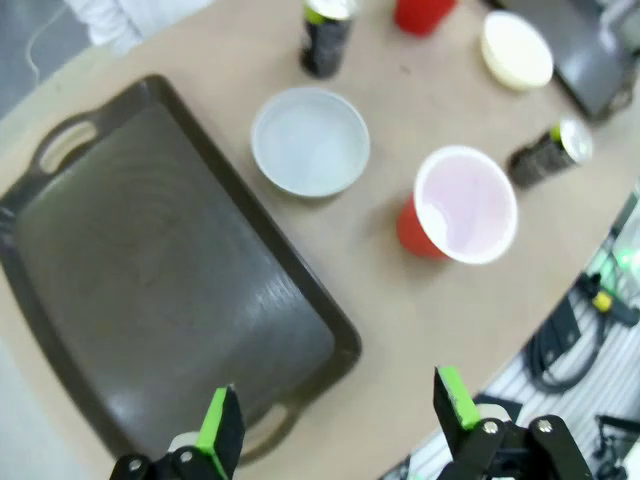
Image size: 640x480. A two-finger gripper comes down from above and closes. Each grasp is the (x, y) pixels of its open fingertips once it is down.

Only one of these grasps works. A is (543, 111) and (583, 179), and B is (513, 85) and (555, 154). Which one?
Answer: A

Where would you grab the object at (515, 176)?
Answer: [[544, 120], [575, 177]]

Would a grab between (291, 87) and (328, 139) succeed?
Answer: No

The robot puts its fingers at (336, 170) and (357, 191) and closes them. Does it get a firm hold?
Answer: Yes

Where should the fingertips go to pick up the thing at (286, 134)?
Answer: [[260, 100], [301, 140]]

